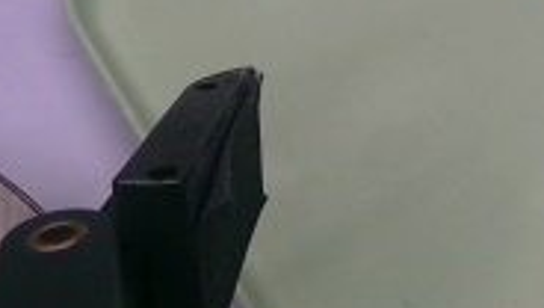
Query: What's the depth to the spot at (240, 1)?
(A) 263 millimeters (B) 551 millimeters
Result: A
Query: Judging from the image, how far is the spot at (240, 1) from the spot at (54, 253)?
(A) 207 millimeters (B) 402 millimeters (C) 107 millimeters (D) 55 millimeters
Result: A
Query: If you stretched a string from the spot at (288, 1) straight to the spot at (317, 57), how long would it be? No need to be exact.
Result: 28 millimeters
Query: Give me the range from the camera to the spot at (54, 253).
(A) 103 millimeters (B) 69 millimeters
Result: B
